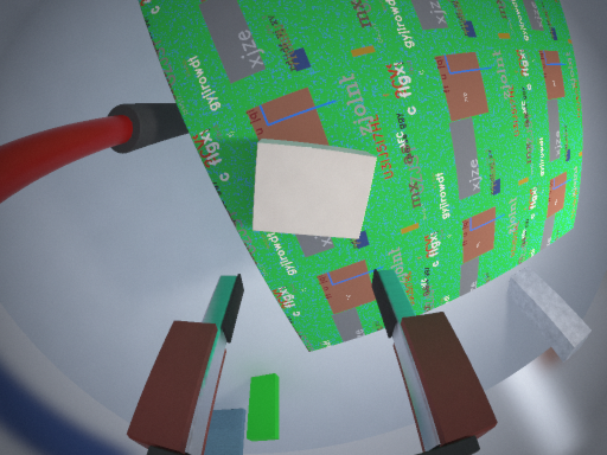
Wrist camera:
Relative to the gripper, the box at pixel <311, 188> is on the right.
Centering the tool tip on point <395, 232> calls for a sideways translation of 18.3 centimeters to the right.
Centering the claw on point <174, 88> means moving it 21.2 centimeters to the left and 14.2 centimeters up.
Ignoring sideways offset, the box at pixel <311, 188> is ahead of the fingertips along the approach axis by 24.6 centimeters.
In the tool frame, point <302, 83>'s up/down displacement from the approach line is 13.1 centimeters up.
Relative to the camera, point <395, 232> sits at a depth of 47.9 centimeters.
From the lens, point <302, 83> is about 35.1 centimeters away.
